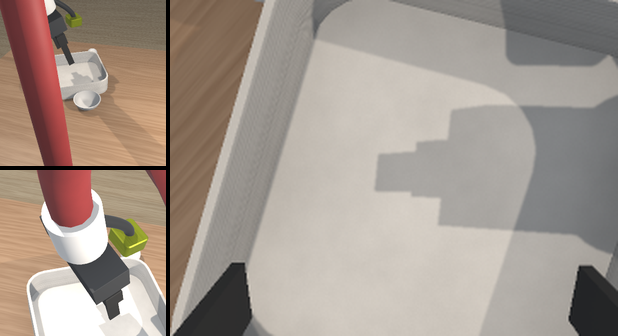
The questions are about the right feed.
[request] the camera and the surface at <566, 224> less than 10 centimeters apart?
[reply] no
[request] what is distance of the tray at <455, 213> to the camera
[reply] approx. 18.7 centimeters
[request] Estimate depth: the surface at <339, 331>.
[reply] approx. 19.4 centimeters
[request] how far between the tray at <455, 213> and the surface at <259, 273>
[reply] approx. 11.9 centimeters
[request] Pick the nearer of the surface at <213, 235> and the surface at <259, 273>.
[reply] the surface at <213, 235>
